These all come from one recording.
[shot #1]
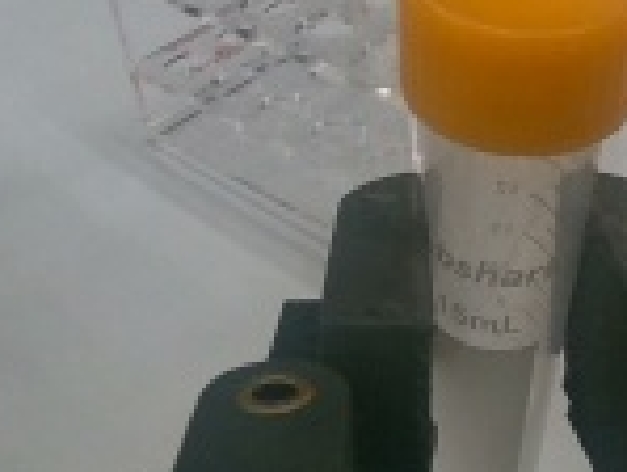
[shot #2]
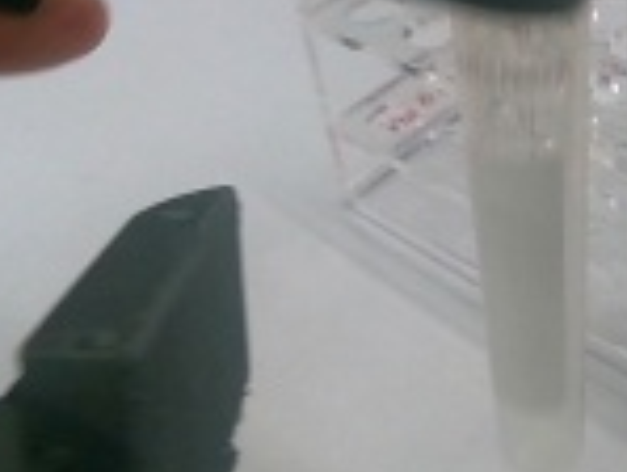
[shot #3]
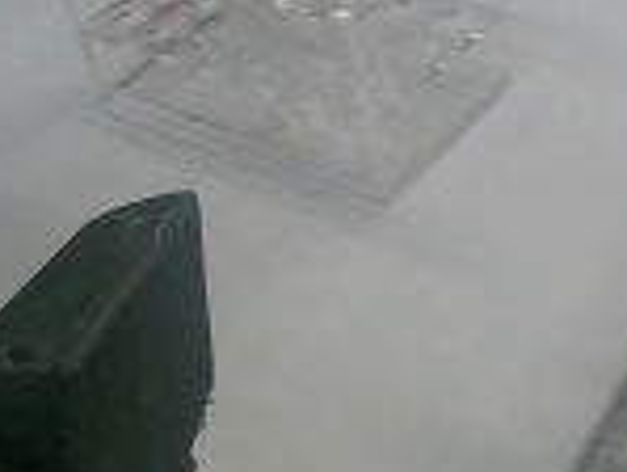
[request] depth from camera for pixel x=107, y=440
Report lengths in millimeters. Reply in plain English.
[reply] I'd estimate 76 mm.
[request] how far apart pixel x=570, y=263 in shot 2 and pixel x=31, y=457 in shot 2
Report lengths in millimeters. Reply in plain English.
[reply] roughly 75 mm
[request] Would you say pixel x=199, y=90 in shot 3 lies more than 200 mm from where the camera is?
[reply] Yes
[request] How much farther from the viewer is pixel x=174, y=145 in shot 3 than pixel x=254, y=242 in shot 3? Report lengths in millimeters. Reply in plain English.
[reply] My estimate is 53 mm.
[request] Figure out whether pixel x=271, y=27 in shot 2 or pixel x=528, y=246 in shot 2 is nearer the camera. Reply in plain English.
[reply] Pixel x=528, y=246 in shot 2.
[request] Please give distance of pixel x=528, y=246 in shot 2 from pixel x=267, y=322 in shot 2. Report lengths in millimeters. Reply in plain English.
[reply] About 159 mm.
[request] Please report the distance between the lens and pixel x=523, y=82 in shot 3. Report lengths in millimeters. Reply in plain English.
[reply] Roughly 353 mm from the viewpoint.
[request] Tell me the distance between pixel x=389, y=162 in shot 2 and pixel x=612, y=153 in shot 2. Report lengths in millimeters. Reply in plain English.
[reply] That's roughly 120 mm.
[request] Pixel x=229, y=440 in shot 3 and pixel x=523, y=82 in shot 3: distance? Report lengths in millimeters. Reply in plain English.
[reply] That's roughly 186 mm.
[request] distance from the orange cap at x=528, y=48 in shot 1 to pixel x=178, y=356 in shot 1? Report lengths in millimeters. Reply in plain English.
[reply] That's roughly 224 mm.
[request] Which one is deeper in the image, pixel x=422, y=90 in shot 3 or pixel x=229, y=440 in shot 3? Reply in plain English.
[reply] Pixel x=422, y=90 in shot 3 is more distant.
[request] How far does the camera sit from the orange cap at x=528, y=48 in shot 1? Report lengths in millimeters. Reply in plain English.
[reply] I'd estimate 63 mm.
